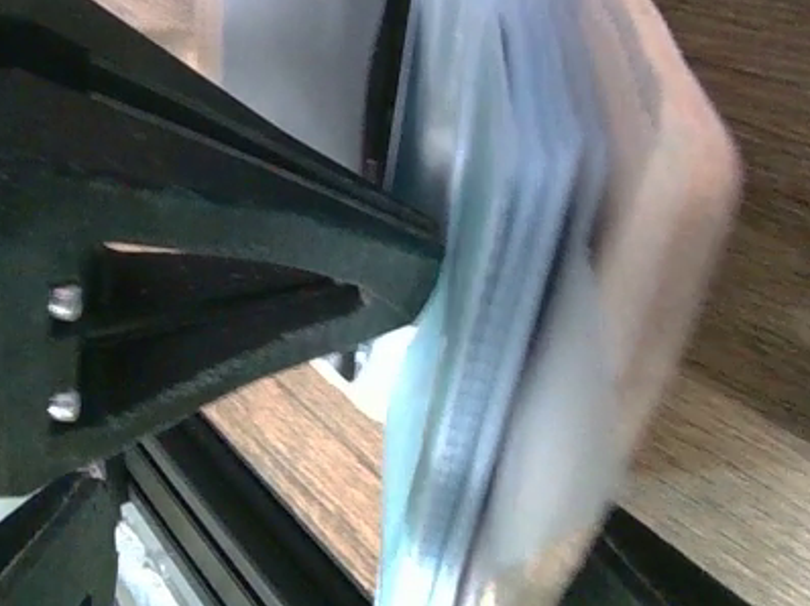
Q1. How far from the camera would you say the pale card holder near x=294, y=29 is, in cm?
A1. 15.4 cm

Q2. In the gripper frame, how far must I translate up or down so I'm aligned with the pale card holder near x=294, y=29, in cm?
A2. Up: 4.2 cm

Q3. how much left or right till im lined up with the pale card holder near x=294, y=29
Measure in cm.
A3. Left: 0.5 cm

